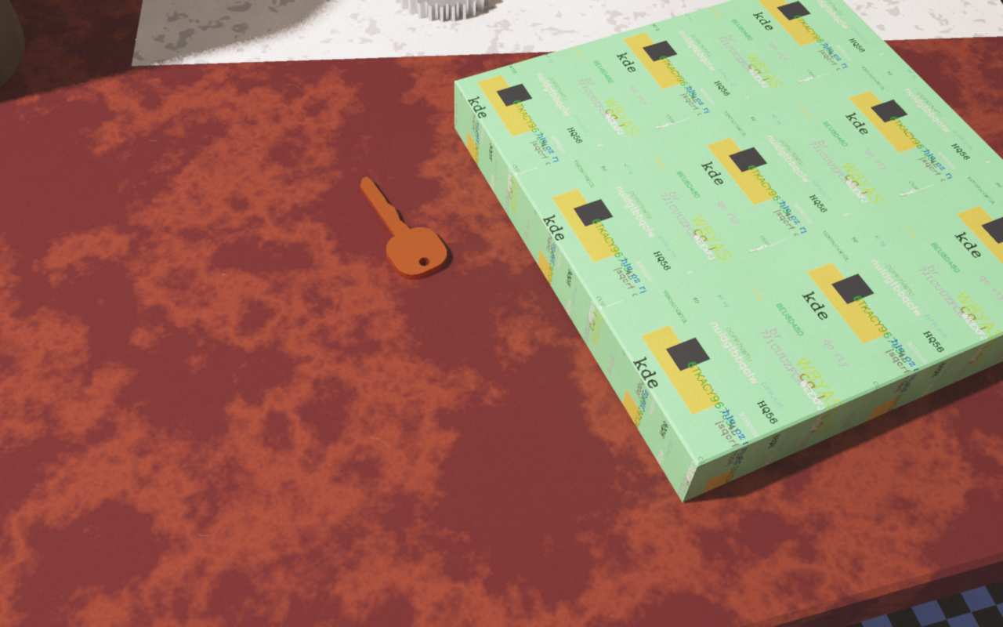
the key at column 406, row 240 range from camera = 15 inches.
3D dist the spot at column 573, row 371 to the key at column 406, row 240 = 3 inches.
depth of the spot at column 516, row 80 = 15 inches.
